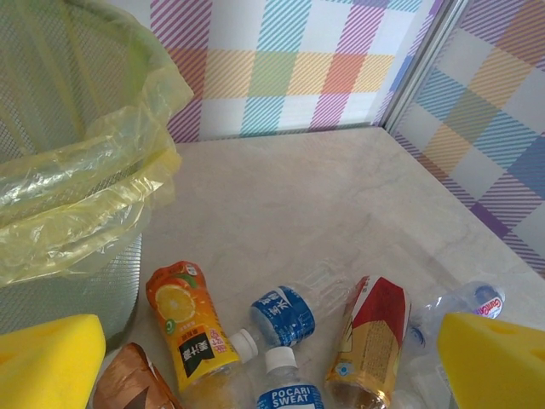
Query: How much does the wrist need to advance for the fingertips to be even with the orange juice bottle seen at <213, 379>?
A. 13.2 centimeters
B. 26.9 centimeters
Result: A.
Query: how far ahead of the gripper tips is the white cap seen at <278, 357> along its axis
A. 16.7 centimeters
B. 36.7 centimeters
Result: A.
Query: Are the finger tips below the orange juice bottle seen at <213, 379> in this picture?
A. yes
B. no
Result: B.
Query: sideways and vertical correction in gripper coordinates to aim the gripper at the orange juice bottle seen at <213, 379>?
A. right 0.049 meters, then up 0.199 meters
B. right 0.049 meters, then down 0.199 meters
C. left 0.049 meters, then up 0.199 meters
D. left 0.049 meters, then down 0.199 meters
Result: D.
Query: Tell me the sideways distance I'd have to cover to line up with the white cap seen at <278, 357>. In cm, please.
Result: Right 1.1 centimeters.
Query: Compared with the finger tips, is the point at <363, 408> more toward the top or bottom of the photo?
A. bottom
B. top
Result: A.
